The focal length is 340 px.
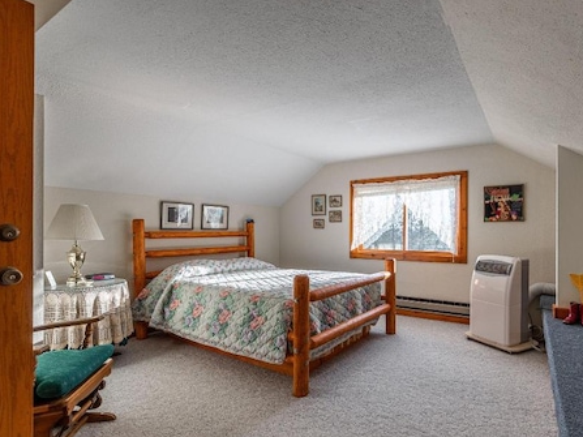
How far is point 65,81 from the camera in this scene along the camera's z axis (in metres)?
2.59

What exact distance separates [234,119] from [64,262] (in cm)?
211

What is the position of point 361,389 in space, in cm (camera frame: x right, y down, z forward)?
(52, 124, 238)

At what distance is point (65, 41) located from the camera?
6.87ft

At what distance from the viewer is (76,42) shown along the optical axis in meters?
2.11

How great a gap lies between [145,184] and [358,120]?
2.43 meters

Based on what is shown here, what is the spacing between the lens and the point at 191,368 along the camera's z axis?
9.60 ft

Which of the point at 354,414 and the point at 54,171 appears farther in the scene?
the point at 54,171

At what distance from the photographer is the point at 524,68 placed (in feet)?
5.20

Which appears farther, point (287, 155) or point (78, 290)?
point (287, 155)

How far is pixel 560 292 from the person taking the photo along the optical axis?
239 centimetres

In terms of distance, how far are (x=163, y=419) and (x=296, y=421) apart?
0.82m

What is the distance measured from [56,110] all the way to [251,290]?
201 centimetres

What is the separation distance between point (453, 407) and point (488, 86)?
6.88 feet

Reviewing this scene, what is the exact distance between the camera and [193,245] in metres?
4.58

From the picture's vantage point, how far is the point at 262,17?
175cm

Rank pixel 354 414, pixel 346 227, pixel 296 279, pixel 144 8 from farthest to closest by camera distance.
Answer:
pixel 346 227 > pixel 296 279 > pixel 354 414 > pixel 144 8

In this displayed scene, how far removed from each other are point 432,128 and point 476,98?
0.80m

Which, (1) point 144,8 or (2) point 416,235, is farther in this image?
(2) point 416,235

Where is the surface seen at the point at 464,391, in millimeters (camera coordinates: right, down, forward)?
(1229, 1226, 2233)

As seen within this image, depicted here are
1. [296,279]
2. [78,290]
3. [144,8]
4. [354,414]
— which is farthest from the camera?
[78,290]

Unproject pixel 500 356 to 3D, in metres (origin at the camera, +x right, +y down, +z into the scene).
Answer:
(1.88, 1.24, 2.82)

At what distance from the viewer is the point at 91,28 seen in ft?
6.41
